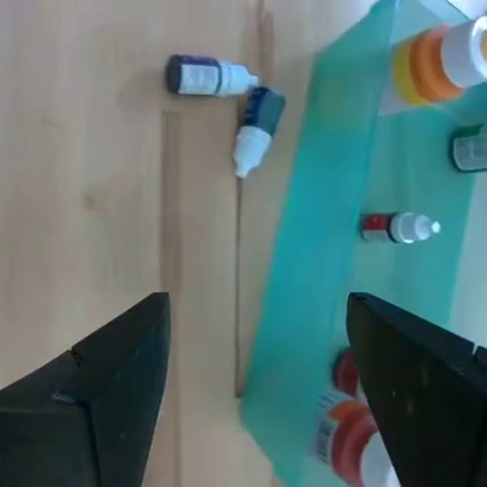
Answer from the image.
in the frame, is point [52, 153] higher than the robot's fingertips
Yes.
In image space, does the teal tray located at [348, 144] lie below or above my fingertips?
Above.
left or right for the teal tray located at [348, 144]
Right.
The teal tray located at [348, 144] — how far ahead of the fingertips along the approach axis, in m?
0.123m.
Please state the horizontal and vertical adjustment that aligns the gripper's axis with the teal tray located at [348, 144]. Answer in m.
Right by 0.048m, up by 0.025m.
